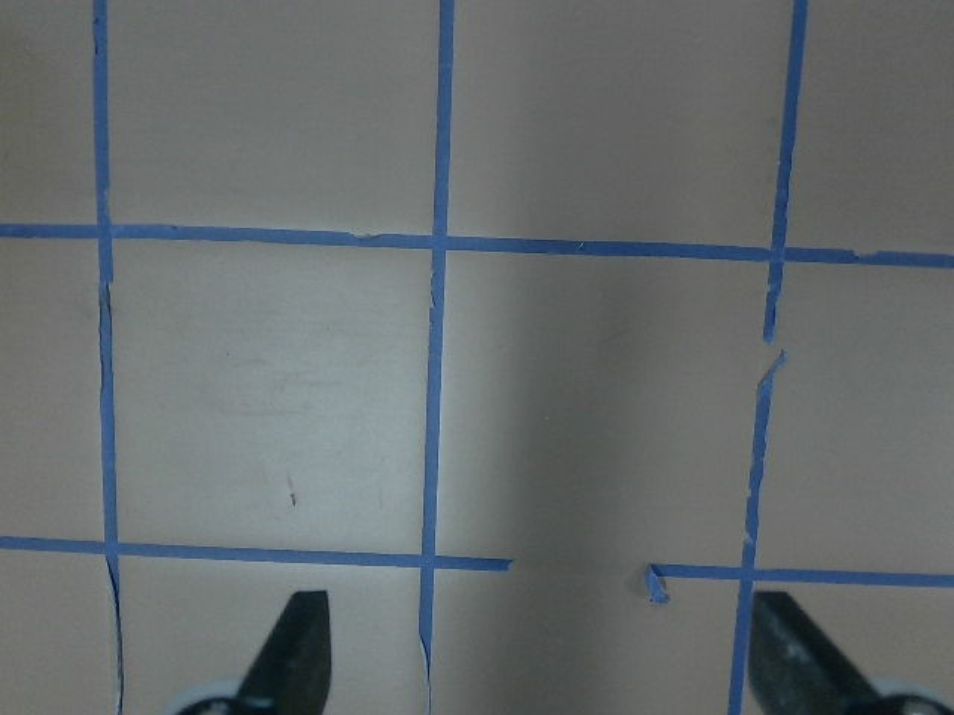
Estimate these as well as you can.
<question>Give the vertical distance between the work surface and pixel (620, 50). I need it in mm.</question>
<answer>approximately 0 millimetres</answer>
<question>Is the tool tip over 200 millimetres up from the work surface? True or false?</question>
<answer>true</answer>
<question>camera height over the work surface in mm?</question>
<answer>approximately 498 millimetres</answer>
